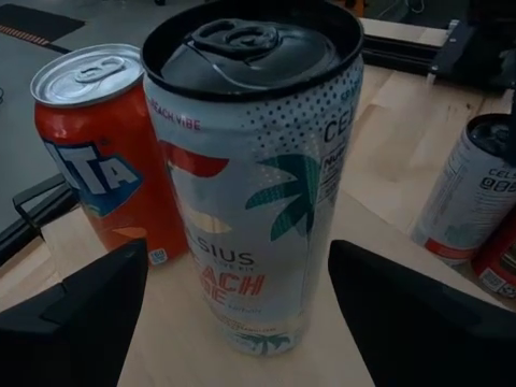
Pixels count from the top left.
**Question:** Suppose a detector swapped the horizontal pixel positions of the red can near (512, 262) and the black-topped can near (254, 62), with x growing rightward. Would the x-value it gives the black-topped can near (254, 62) be too small or too large?
A) too small B) too large
**Answer:** B

**Question:** If a line-scan sensor read this frame column by column starting from the left edge, which would it capture first, the orange aluminium can near (94, 127) or the white can near (481, 187)?
A) the orange aluminium can B) the white can
**Answer:** A

**Question:** To drag the black-topped can near (254, 62) away from the orange aluminium can near (94, 127), should I pull it leftward in the picture?
A) no B) yes
**Answer:** A

**Question:** Cutting a taut straight cable from the camera to each object, which object, the red can near (512, 262) or the black-topped can near (254, 62), gets the shorter cable?
A) the black-topped can B) the red can
**Answer:** A

**Question:** If the picture loses rows of pixels from its bottom, does the red can near (512, 262) outlast the orange aluminium can near (94, 127)?
A) no B) yes
**Answer:** A

**Question:** Were the photo printed and hung upside down on a wall, which of the black-topped can near (254, 62) or the white can near (481, 187) would be seen nearer the ceiling?
A) the black-topped can B) the white can
**Answer:** B

